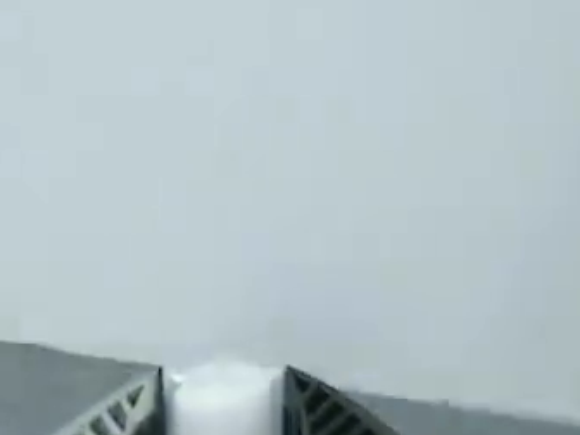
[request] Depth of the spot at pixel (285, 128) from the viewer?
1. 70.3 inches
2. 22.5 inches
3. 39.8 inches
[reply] 2
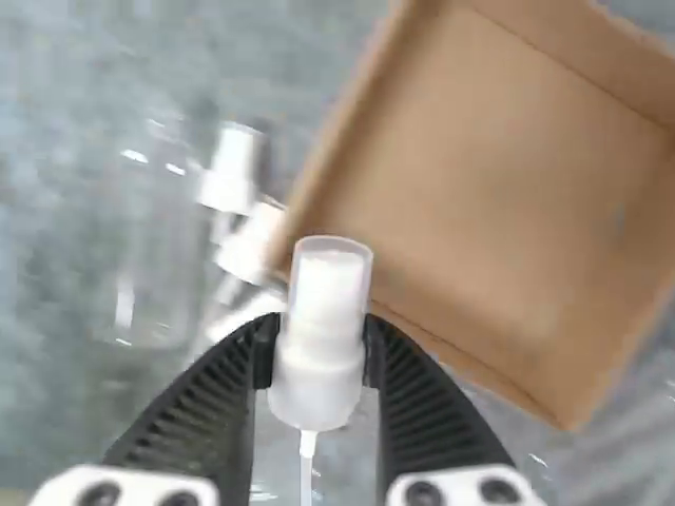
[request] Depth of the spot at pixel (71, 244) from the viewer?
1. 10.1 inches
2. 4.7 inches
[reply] 1
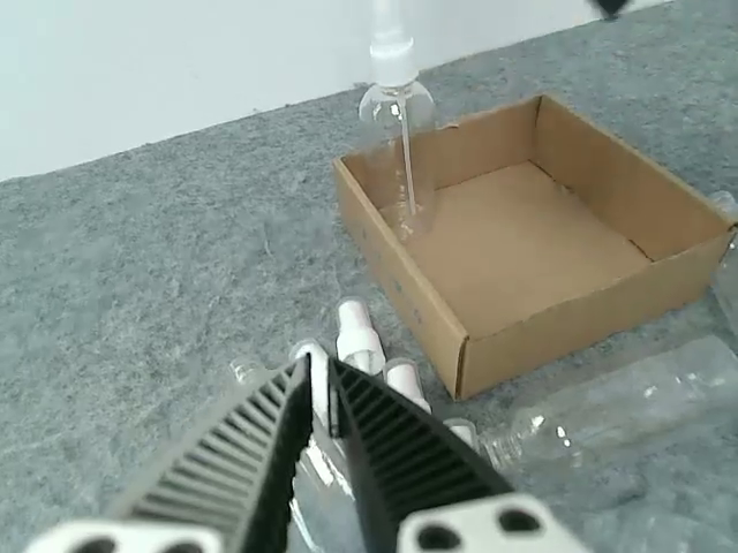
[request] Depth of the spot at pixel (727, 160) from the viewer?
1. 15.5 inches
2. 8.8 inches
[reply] 1
